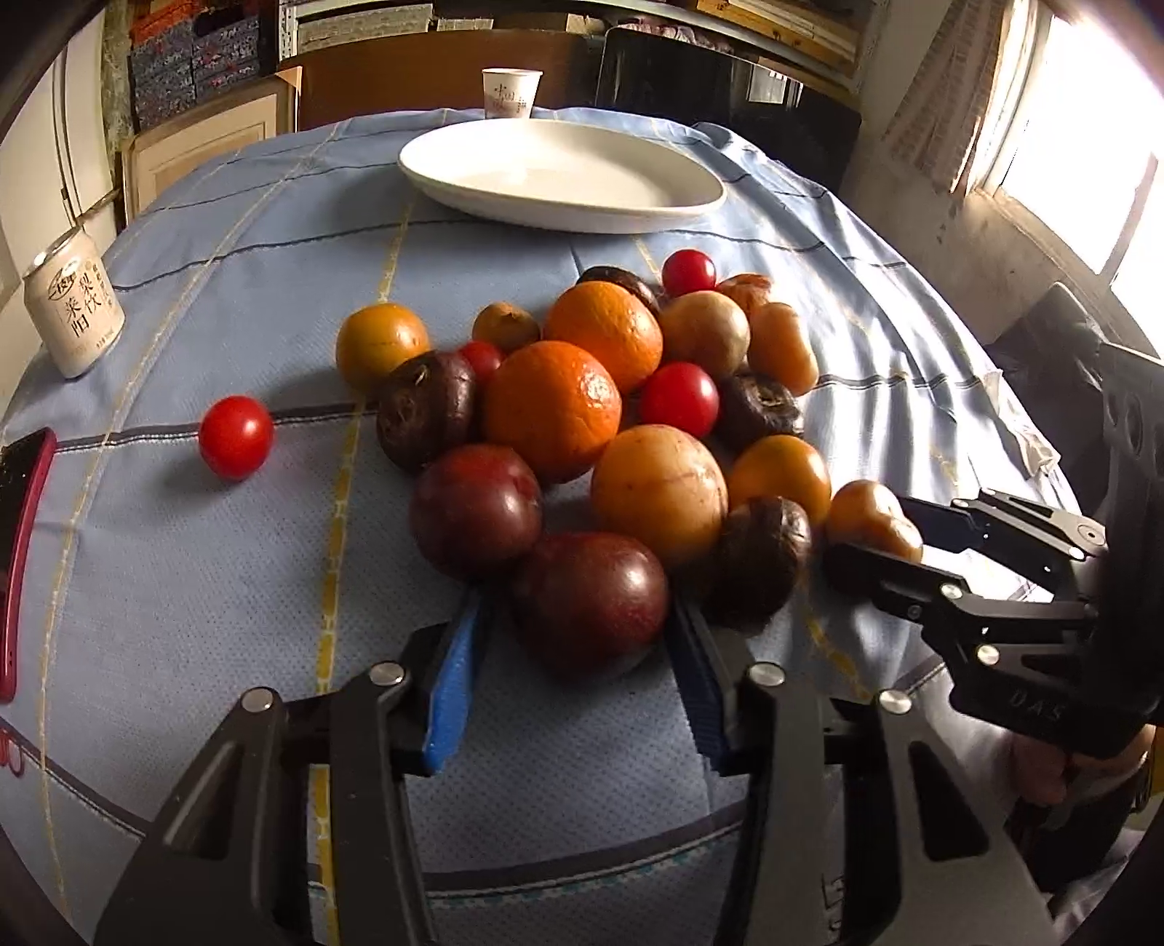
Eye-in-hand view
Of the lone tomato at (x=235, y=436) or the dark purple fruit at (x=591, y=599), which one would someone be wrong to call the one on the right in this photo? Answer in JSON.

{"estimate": "the lone tomato"}

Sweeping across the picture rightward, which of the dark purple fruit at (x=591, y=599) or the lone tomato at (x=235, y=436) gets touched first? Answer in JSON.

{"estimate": "the lone tomato"}

